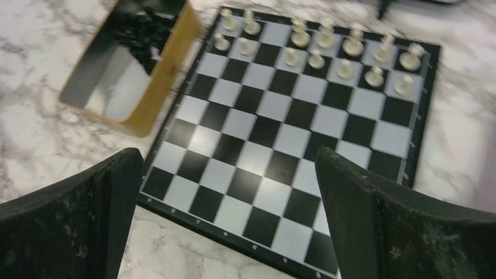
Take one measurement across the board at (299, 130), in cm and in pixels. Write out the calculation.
Physical span ≈ 27.8 cm
Edges: (186, 79), (412, 181)
Apparent span = √((412 - 186)² + (181 - 79)²) = 248 px
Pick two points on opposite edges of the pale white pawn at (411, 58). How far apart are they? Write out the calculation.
Physical span ≈ 2.7 cm
Edges: (404, 67), (422, 47)
Apparent span = √((422 - 404)² + (67 - 47)²) = 27 px
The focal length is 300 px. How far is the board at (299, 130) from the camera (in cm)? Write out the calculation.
Distance = focal length · physical span / apparent span = 300 · 27.8 / 248 = 33.6 cm
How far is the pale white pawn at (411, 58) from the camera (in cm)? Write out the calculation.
Distance = focal length · physical span / apparent span = 300 · 2.7 / 27 = 30.0 cm
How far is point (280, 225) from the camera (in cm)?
29.6
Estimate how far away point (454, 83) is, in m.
0.329
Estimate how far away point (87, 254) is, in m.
0.096
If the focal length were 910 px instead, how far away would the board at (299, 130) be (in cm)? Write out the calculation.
Distance = focal length · physical span / apparent span = 910 · 27.8 / 248 = 102.0 cm
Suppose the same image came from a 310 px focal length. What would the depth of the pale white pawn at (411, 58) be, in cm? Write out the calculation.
Distance = focal length · physical span / apparent span = 310 · 2.7 / 27 = 31.0 cm
